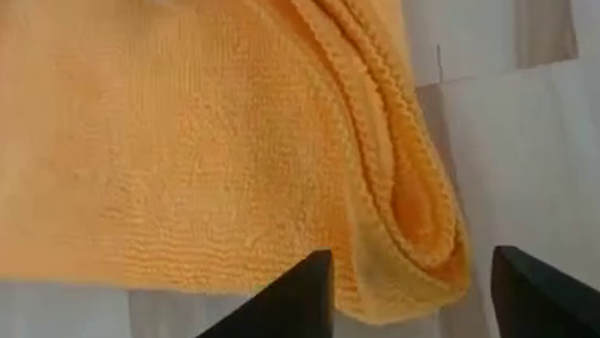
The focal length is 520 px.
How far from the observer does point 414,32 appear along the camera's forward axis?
0.450 ft

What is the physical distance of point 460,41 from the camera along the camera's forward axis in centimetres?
13.3

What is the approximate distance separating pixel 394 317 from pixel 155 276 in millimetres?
66

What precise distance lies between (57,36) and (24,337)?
9.0 centimetres

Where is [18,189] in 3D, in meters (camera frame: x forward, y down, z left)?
(0.162, 0.006, 0.081)

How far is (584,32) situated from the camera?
122 millimetres

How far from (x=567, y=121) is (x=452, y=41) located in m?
0.04

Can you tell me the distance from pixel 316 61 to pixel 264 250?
4.9 centimetres

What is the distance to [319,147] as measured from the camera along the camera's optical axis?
0.423 feet

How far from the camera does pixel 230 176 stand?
0.452 feet

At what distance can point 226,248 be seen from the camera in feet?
0.45

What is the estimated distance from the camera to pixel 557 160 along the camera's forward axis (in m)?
0.12

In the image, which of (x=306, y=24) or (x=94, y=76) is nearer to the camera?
(x=306, y=24)

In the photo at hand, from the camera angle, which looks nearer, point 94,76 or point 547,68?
point 547,68

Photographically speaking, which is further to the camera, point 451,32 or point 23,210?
point 23,210

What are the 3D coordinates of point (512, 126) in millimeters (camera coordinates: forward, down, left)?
(126, -11, -54)

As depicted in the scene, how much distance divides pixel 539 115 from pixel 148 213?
106 mm

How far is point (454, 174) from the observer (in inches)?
5.12

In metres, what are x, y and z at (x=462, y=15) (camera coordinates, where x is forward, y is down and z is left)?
(0.133, -0.040, -0.043)

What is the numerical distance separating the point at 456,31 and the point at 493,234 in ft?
0.18

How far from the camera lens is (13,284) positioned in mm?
168
